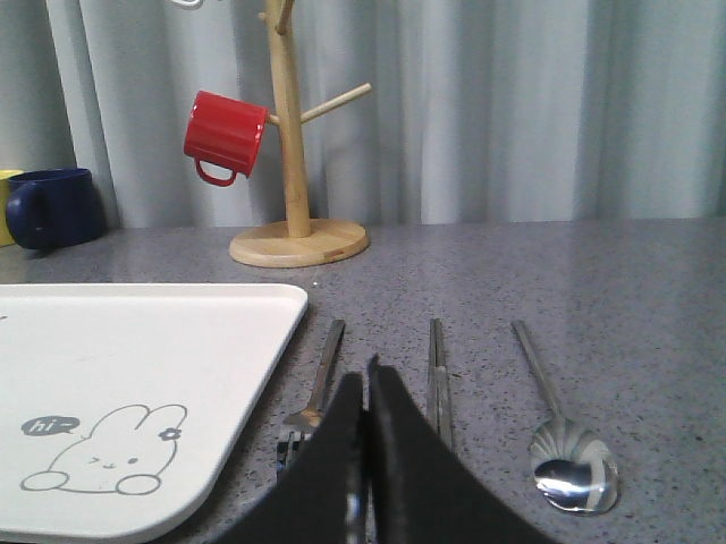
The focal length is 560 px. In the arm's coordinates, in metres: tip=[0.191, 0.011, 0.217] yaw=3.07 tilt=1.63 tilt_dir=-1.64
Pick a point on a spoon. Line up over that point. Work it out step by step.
Spoon: pixel (573, 470)
Going straight down, the gripper lands: below the image
Offset right in the image ≈ 0.083 m
Offset up in the image ≈ 0.107 m
Image right, in the arm's axes = (cos(yaw), sin(yaw)) = (cos(3.07), sin(3.07)) = (-0.997, 0.072)
Image up, in the arm's axes = (-sin(yaw), cos(yaw)) = (-0.072, -0.997)
Move = offset right * image right + offset up * image up = 0.083 * (-0.997, 0.072) + 0.107 * (-0.072, -0.997) = (-0.090, -0.101) m
Target = tip + move = (0.191, 0.011) + (-0.090, -0.101) = (0.101, -0.090) m
Distance to move = sqrt((-0.090)^2 + (-0.101)^2) = 0.135 m
Already lined up (within 0.02 m)? 0.135 >= 0.02, so no
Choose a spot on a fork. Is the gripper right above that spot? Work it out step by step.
Fork: pixel (326, 363)
Going straight down, the gripper lands: below the image
Offset right in the image ≈ -0.034 m
Offset up in the image ≈ 0.219 m
Image right, in the arm's axes = (cos(yaw), sin(yaw)) = (cos(3.07), sin(3.07)) = (-0.997, 0.072)
Image up, in the arm's axes = (-sin(yaw), cos(yaw)) = (-0.072, -0.997)
Move = offset right * image right + offset up * image up = -0.034 * (-0.997, 0.072) + 0.219 * (-0.072, -0.997) = (0.018, -0.221) m
Target = tip + move = (0.191, 0.011) + (0.018, -0.221) = (0.209, -0.210) m
Distance to move = sqrt(0.018^2 + (-0.221)^2) = 0.222 m
Lined up (within 0.02 m)? 0.222 >= 0.02, so no
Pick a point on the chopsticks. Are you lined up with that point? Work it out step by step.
Chopsticks: pixel (437, 363)
Going straight down, the gripper lands: below the image
Offset right in the image ≈ 0.037 m
Offset up in the image ≈ 0.215 m
Image right, in the arm's axes = (cos(yaw), sin(yaw)) = (cos(3.07), sin(3.07)) = (-0.997, 0.072)
Image up, in the arm's axes = (-sin(yaw), cos(yaw)) = (-0.072, -0.997)
Move = offset right * image right + offset up * image up = 0.037 * (-0.997, 0.072) + 0.215 * (-0.072, -0.997) = (-0.052, -0.212) m
Target = tip + move = (0.191, 0.011) + (-0.052, -0.212) = (0.139, -0.201) m
Distance to move = sqrt((-0.052)^2 + (-0.212)^2) = 0.218 m
Lined up (within 0.02 m)? 0.218 >= 0.02, so no
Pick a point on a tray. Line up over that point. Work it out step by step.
Tray: pixel (148, 340)
Going straight down, the gripper lands: below the image
Offset right in the image ≈ -0.164 m
Offset up in the image ≈ 0.264 m
Image right, in the arm's axes = (cos(yaw), sin(yaw)) = (cos(3.07), sin(3.07)) = (-0.997, 0.072)
Image up, in the arm's axes = (-sin(yaw), cos(yaw)) = (-0.072, -0.997)
Move = offset right * image right + offset up * image up = -0.164 * (-0.997, 0.072) + 0.264 * (-0.072, -0.997) = (0.145, -0.275) m
Target = tip + move = (0.191, 0.011) + (0.145, -0.275) = (0.336, -0.264) m
Distance to move = sqrt(0.145^2 + (-0.275)^2) = 0.311 m
Already lined up (within 0.02 m)? 0.311 >= 0.02, so no
